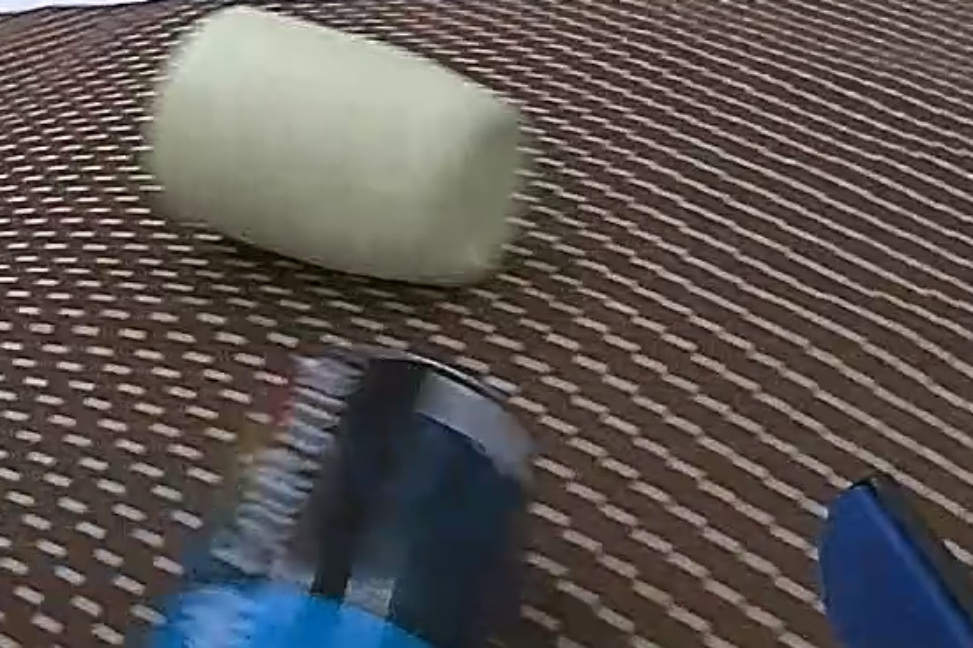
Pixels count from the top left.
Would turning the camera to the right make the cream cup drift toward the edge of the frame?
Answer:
Yes
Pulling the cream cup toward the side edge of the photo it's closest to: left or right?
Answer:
Left
